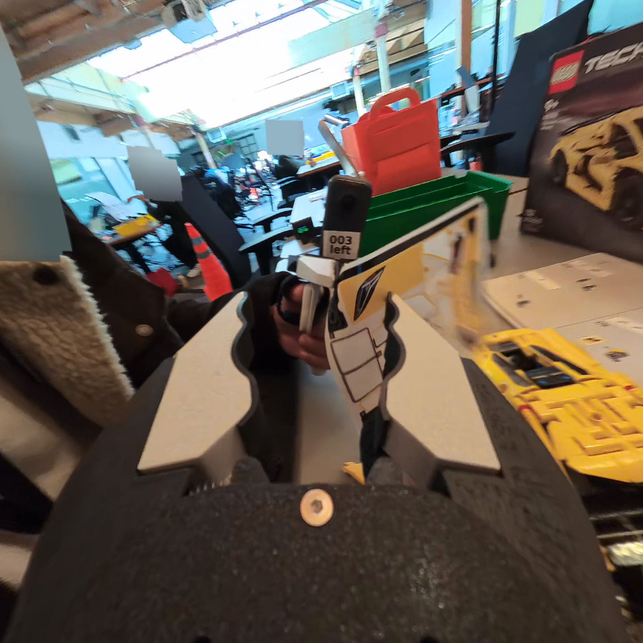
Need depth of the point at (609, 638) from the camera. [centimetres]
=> 3.9 centimetres.
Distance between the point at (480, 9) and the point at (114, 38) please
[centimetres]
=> 554.1 centimetres.
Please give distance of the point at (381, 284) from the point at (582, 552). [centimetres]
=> 11.6 centimetres.
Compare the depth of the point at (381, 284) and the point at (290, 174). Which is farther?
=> The point at (290, 174).
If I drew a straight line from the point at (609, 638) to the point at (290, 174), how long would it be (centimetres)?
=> 373.9 centimetres.
